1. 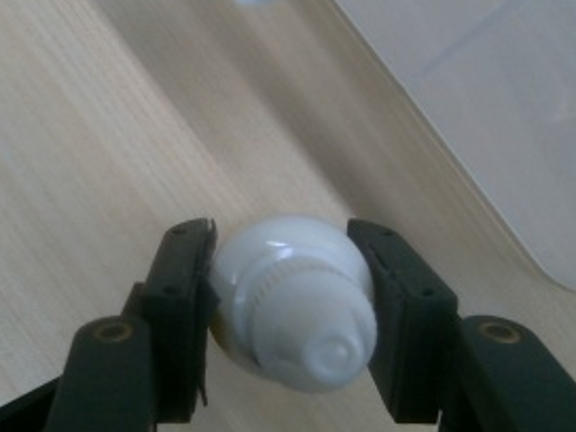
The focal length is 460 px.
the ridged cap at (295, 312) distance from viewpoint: 2.8 inches
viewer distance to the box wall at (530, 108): 5.7 inches
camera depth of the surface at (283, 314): 2.8 inches
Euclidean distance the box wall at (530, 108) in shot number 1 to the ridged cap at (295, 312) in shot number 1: 4.4 inches
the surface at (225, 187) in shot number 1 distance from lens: 5.2 inches
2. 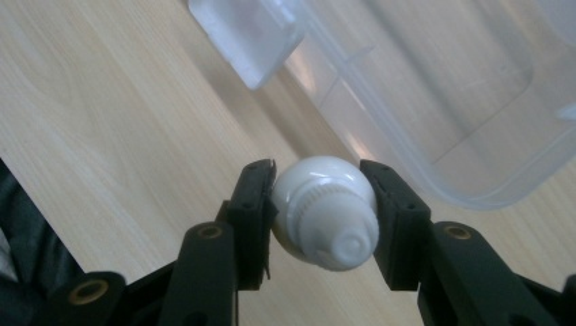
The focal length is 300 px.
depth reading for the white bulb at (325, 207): 2.9 inches
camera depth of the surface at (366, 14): 9.3 inches
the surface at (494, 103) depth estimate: 9.5 inches
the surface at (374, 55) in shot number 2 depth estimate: 9.3 inches
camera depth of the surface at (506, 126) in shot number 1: 5.7 inches
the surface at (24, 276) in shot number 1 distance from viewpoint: 4.8 inches
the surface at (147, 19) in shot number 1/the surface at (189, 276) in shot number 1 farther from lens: the surface at (147, 19) in shot number 1
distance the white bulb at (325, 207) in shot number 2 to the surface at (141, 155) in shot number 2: 7.5 inches
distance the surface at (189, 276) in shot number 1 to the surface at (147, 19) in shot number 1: 3.4 inches
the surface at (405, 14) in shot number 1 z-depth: 5.5 inches
